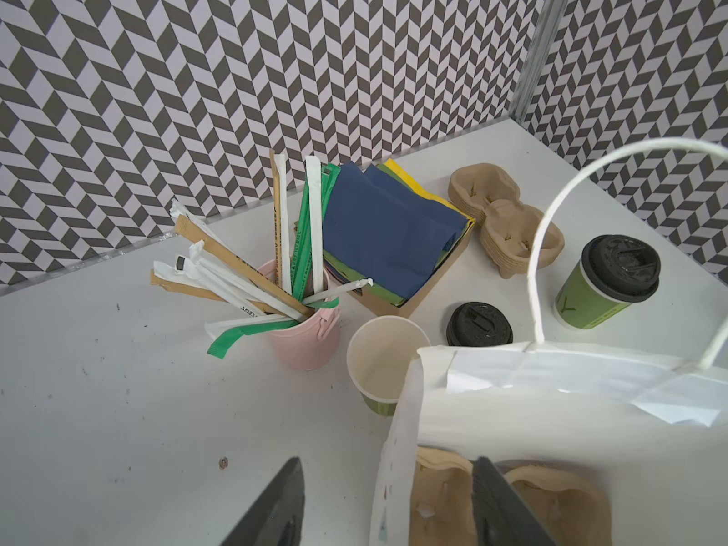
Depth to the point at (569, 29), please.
approx. 65.1cm
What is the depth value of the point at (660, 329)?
approx. 43.9cm
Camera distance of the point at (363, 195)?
approx. 46.1cm
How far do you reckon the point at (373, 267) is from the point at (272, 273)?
approx. 14.5cm
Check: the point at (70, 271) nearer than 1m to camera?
yep
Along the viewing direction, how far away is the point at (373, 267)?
approx. 45.0cm
